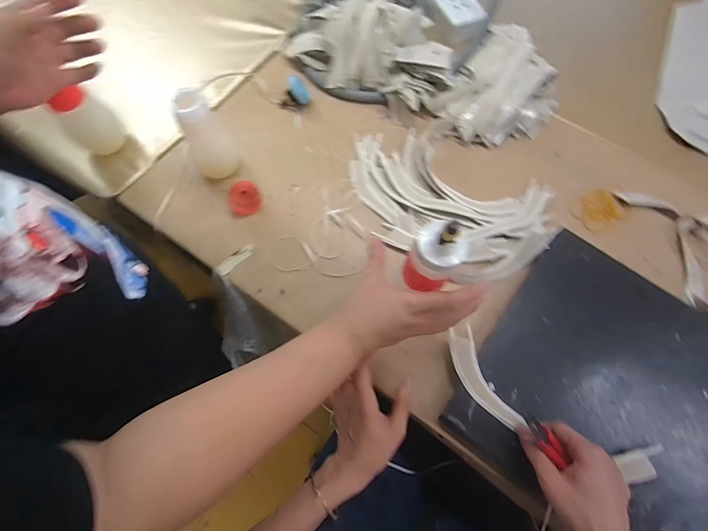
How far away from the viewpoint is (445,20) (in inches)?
24.16

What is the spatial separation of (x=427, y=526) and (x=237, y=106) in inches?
26.61

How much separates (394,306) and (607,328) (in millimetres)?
309

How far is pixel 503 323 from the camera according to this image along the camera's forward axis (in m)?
0.433

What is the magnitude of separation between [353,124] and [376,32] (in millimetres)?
140

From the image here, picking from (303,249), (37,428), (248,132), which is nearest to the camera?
(37,428)

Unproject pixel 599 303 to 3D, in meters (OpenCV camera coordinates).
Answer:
(0.320, 0.049, 0.447)

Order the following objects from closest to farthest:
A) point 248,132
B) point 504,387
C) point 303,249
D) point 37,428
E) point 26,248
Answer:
1. point 26,248
2. point 37,428
3. point 504,387
4. point 303,249
5. point 248,132

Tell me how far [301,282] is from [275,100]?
322 mm

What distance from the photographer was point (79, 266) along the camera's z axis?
11.38 inches

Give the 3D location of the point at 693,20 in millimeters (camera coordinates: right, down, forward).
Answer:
(696, -502, 704)

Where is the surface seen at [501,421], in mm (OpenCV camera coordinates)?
(166, 176, 388)

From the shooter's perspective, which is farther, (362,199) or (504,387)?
(362,199)

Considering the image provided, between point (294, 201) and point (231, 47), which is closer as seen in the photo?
point (294, 201)

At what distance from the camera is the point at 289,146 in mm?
535

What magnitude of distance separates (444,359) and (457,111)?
382 mm

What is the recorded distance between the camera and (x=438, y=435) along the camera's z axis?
0.408m

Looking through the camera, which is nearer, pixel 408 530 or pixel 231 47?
pixel 408 530

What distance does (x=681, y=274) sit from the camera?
1.566 feet

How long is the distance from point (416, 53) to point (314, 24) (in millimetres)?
184

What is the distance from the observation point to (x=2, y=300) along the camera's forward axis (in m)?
0.242

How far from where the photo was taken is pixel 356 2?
534mm

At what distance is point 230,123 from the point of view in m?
0.536
